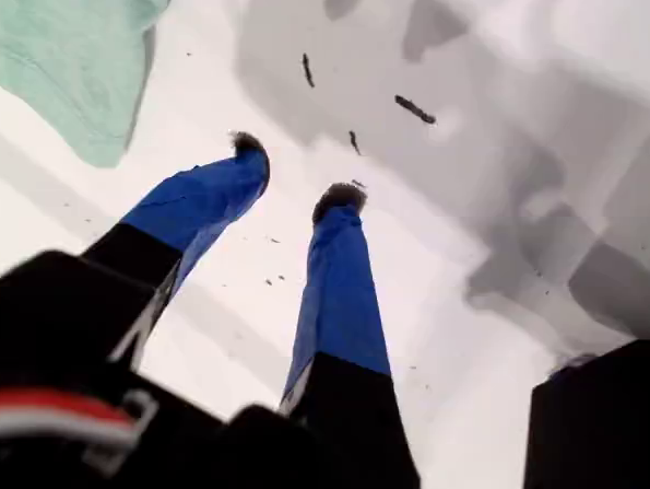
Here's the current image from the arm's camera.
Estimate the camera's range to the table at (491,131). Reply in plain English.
In this image, the depth of the table at (491,131) is roughly 16.2 centimetres.
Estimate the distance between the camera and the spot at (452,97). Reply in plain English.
The range from the camera to the spot at (452,97) is 16.1 centimetres.
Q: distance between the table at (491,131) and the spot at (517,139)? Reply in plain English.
Taking depth into account, the table at (491,131) and the spot at (517,139) are 0.8 centimetres apart.
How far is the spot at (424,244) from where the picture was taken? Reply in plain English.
The estimated depth of the spot at (424,244) from the camera is 19.4 centimetres.
